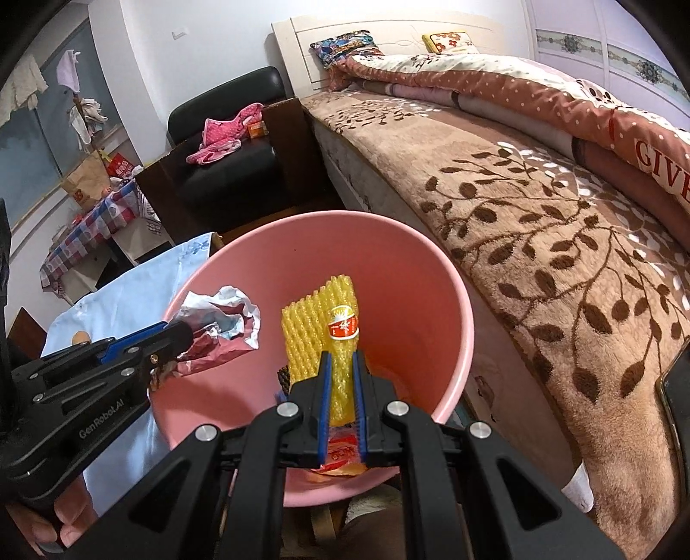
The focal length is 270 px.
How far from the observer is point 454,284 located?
0.488ft

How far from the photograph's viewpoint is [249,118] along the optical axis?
1.206m

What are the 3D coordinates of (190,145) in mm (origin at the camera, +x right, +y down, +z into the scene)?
(-941, -906, 1253)

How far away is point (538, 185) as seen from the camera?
0.213 metres

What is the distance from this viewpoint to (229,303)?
0.161 metres

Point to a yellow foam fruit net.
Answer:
(320, 328)

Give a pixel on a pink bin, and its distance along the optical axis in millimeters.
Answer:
(435, 301), 183 millimeters

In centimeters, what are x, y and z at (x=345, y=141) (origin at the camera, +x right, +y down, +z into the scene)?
(0.5, -35.2, 54.8)

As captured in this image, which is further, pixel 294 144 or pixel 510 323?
pixel 294 144

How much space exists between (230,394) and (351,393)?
0.160 meters

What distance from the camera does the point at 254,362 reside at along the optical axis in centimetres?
26.6

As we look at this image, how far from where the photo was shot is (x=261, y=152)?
109.0 centimetres

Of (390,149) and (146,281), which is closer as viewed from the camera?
(146,281)

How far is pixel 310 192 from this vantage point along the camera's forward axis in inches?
50.03

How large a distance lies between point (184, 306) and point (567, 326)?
0.254 m

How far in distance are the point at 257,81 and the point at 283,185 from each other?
83.0 cm

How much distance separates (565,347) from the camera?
0.131 metres

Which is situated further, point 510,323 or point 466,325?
point 510,323

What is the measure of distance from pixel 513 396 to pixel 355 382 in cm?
19.5
